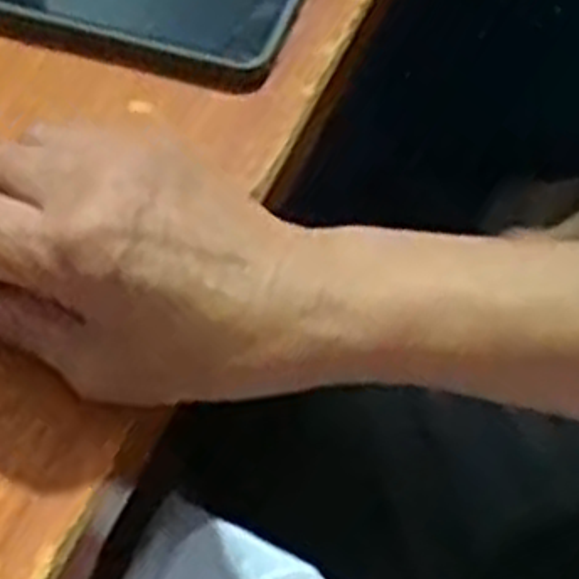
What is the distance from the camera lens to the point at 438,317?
1.193 ft

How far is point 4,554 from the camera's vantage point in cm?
35.9

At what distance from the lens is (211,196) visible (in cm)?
37.4

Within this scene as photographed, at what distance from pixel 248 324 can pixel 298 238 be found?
0.125 feet

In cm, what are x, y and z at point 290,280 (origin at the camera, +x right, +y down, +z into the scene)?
(0.0, -0.3, 36.4)

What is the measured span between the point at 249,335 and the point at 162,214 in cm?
4.6

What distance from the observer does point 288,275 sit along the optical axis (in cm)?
36.5

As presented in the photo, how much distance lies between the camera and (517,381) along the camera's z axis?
1.216 feet

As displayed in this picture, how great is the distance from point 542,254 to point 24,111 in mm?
209

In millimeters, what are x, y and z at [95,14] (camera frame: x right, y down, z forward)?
(-81, -114, 474)

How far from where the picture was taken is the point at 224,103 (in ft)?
1.52

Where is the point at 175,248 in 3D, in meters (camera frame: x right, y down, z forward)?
(-0.034, -0.013, 0.348)

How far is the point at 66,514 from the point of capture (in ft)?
1.20

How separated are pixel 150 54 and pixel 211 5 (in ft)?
0.11

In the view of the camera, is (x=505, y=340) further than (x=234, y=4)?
No

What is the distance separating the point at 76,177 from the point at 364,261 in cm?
9.5

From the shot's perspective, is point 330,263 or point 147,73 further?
point 147,73

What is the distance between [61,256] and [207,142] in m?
0.13

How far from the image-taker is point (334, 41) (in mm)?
479

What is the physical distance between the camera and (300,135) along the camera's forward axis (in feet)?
1.50

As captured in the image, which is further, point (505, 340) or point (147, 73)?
point (147, 73)
